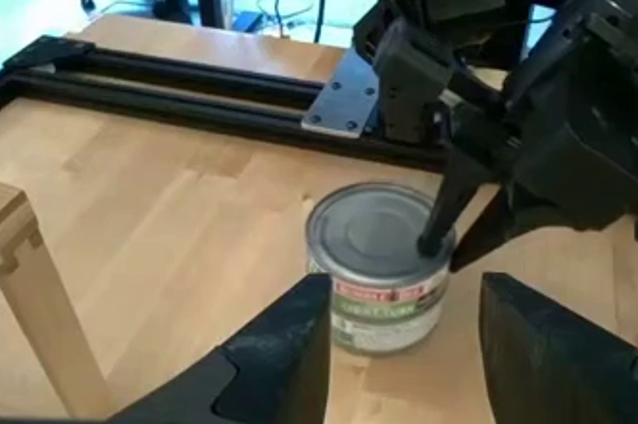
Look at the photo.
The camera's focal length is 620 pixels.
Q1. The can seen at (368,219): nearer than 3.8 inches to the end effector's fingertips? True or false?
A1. false

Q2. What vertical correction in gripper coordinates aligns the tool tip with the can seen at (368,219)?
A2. 2.9 inches down

